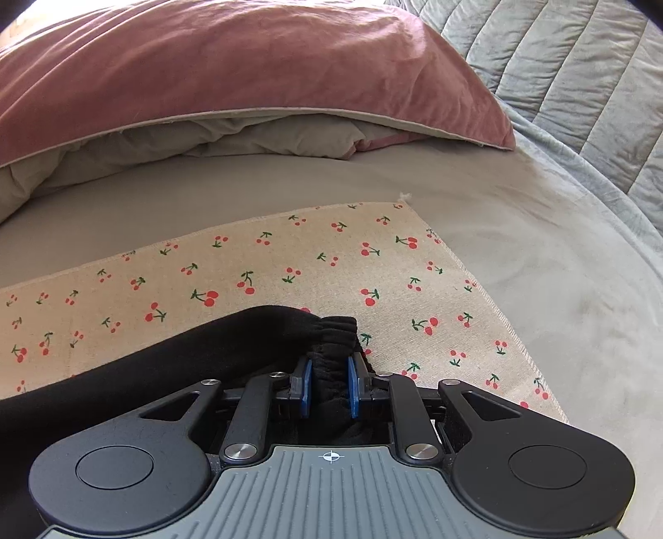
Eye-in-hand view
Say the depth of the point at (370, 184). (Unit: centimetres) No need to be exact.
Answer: 29 cm
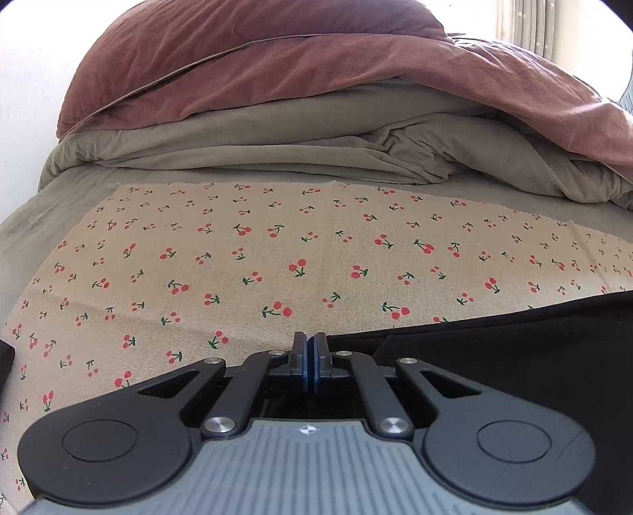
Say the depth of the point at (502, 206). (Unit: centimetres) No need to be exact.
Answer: 28 cm
